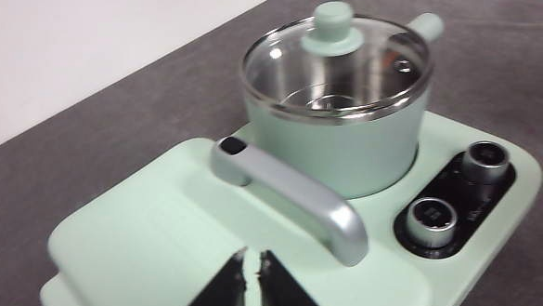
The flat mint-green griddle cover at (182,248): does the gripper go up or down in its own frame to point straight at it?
down
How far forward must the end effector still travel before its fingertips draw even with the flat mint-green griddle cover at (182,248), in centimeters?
about 16.3 cm
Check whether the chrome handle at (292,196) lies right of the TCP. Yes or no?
yes
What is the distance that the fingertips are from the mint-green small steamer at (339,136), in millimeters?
about 207 mm
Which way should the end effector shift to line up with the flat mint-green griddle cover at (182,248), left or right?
left
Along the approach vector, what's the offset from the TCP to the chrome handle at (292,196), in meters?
about 0.148 m
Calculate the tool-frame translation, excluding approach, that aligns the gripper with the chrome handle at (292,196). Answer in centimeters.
right 2.5 cm / down 4.6 cm
